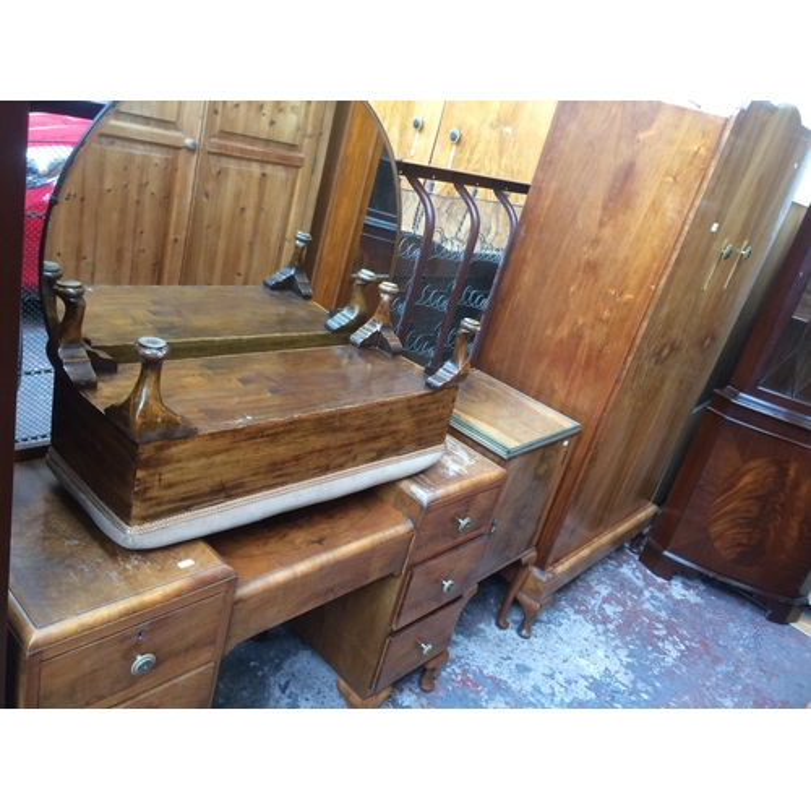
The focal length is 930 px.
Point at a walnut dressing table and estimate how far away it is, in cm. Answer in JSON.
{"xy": [242, 586], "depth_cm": 184.7}
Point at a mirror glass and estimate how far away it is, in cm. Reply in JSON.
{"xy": [223, 201], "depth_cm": 192.6}
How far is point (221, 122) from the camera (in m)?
1.789
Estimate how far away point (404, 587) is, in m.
2.318
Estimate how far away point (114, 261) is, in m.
1.844
